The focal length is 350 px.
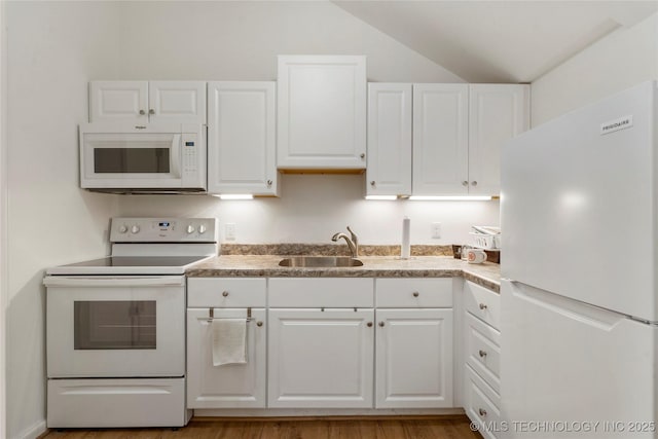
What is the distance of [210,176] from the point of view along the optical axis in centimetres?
218

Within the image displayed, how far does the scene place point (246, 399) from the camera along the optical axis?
1.89 m

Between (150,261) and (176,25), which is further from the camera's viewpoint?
(176,25)

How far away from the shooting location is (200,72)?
253cm

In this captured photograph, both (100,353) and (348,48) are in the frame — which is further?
(348,48)

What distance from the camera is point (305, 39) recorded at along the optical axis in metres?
2.54

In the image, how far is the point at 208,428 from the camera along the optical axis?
189cm

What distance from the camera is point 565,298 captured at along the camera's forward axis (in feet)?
3.46

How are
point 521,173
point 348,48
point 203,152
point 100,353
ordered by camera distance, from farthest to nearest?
point 348,48 → point 203,152 → point 100,353 → point 521,173

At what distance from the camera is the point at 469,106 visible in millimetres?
2215

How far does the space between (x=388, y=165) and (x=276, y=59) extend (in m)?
1.17

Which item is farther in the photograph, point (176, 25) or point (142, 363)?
point (176, 25)

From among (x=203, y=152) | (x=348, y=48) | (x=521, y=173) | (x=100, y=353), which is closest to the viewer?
(x=521, y=173)

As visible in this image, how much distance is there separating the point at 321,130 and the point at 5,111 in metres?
1.53

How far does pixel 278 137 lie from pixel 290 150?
113 mm

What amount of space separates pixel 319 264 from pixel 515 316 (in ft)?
4.53

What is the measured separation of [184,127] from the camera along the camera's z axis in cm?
211

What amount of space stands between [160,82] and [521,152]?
2.06 m

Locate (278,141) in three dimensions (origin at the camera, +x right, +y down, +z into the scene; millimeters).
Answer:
(-317, -487, 2176)

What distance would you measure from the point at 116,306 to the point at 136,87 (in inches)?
52.4

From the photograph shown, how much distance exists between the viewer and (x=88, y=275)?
5.94 ft

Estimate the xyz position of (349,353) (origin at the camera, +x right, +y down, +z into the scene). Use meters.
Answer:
(0.11, 0.73, 1.89)

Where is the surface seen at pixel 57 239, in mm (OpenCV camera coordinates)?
(-1482, 106, 1900)
